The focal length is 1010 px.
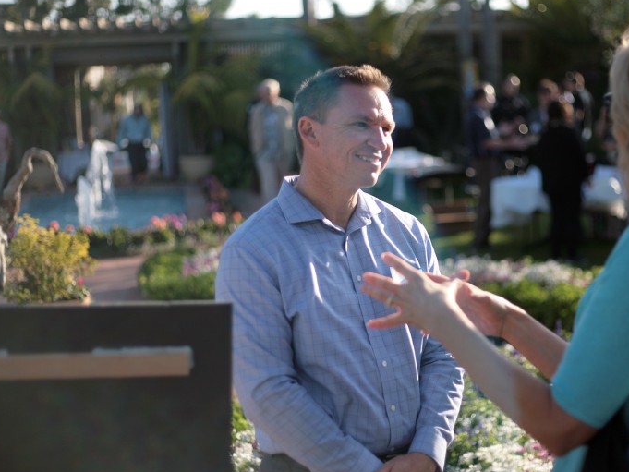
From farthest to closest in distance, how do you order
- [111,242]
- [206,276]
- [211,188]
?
1. [211,188]
2. [111,242]
3. [206,276]

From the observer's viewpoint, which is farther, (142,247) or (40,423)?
(142,247)

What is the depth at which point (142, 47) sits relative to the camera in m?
14.3

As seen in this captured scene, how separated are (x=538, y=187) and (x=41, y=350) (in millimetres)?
10710

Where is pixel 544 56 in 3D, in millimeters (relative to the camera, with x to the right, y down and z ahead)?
(5457, -4257, 23777)

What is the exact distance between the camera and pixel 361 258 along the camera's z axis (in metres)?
2.59

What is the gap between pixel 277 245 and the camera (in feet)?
8.18

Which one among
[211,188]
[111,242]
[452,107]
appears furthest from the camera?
[452,107]

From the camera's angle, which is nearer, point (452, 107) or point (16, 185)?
point (16, 185)

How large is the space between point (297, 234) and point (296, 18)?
22620 millimetres

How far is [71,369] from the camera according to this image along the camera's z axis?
5.03 feet

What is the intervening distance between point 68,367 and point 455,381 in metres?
1.37

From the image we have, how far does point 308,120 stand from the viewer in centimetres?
262

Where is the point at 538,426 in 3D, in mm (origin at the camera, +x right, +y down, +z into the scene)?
(395, 336, 1774)

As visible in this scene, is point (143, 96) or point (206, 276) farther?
point (143, 96)

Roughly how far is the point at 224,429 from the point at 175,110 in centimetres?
2144

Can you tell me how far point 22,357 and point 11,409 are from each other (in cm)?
9

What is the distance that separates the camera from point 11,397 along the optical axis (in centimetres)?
155

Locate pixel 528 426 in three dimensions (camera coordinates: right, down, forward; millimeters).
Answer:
(381, 338, 1785)

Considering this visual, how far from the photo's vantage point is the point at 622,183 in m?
1.91

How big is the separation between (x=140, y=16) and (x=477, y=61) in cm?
1354

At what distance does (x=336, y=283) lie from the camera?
8.21 ft

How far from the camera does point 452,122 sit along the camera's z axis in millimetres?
23727
